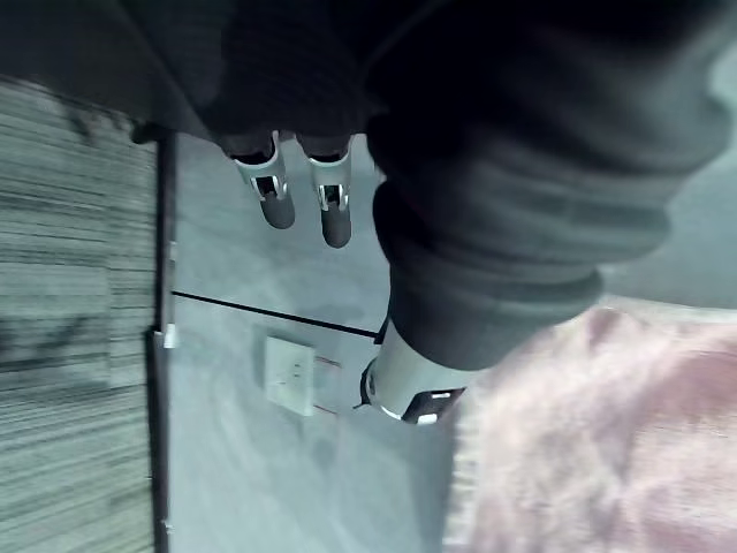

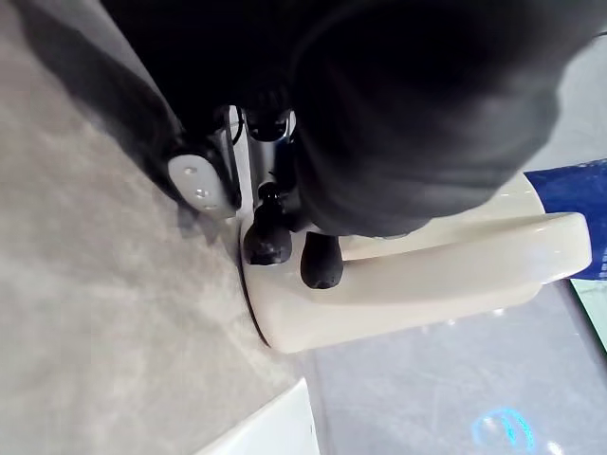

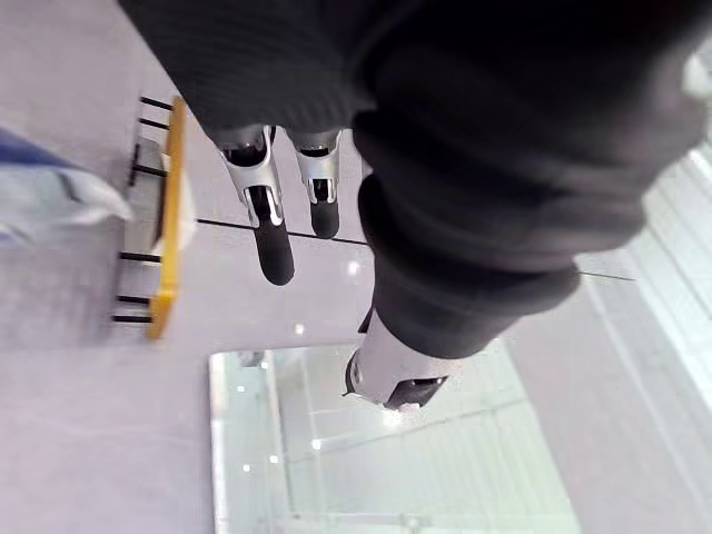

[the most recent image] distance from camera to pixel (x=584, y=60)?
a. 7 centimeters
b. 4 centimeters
b

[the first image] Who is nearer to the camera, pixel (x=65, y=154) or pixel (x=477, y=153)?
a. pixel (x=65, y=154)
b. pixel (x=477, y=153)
b

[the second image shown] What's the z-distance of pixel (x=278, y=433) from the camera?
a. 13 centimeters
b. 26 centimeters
a

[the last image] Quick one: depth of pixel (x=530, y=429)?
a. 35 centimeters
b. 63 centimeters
b

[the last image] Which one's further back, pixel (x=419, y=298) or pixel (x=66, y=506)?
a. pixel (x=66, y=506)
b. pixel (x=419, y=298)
a

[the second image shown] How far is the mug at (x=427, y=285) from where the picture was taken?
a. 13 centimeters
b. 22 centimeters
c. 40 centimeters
a

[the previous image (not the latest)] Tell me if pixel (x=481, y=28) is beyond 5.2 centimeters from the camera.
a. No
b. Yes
a

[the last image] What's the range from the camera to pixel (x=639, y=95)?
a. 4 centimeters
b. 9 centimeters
a

